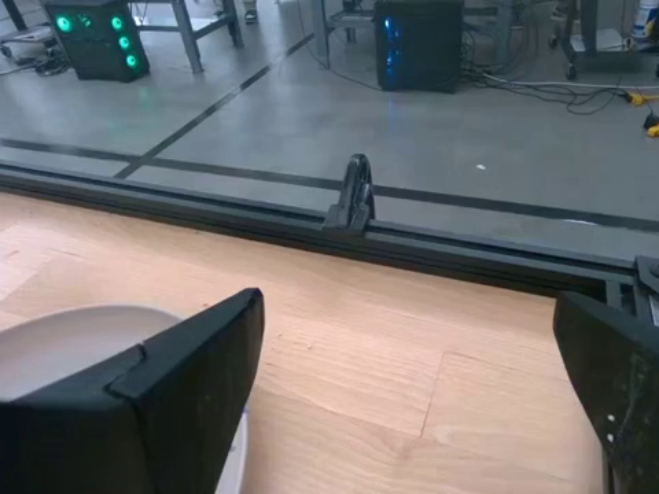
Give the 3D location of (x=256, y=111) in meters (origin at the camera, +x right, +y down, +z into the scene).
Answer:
(-0.395, -0.742, 2.476)

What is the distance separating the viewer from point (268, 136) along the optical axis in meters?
2.229

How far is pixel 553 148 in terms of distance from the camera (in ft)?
5.918

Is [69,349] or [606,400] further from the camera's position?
[69,349]

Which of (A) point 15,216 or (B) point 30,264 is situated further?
(A) point 15,216

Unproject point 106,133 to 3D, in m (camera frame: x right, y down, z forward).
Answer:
(-1.215, -0.622, 2.538)

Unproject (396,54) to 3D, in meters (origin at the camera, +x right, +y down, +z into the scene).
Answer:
(0.373, -1.068, 2.424)

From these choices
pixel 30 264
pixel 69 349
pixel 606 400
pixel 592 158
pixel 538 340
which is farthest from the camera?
pixel 592 158

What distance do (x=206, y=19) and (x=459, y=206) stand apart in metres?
2.839

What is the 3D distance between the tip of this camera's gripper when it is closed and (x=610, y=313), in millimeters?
44

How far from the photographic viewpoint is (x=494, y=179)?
1683mm

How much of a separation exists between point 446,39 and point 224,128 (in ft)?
4.162

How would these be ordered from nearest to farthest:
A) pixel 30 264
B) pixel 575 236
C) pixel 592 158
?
pixel 30 264
pixel 575 236
pixel 592 158

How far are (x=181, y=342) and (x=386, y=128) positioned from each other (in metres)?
2.158

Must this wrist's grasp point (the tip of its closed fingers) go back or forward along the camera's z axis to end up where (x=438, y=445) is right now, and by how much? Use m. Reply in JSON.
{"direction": "forward", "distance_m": 0.079}

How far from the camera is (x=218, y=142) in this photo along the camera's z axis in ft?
7.421

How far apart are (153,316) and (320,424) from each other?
10.9 cm

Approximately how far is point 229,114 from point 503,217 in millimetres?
1650

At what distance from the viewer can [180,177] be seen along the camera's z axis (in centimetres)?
204.5

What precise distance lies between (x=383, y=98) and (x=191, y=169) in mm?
1075

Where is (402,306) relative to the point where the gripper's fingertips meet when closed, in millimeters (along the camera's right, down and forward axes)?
(22, 15, 142)

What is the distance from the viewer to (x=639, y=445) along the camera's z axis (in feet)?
0.241

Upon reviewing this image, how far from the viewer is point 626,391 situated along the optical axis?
0.077 meters

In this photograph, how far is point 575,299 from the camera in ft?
0.312

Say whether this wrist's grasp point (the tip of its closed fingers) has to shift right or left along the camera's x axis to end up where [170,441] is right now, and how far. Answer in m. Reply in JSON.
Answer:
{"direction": "left", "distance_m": 0.044}

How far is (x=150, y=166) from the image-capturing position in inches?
85.73

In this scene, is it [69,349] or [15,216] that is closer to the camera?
[69,349]
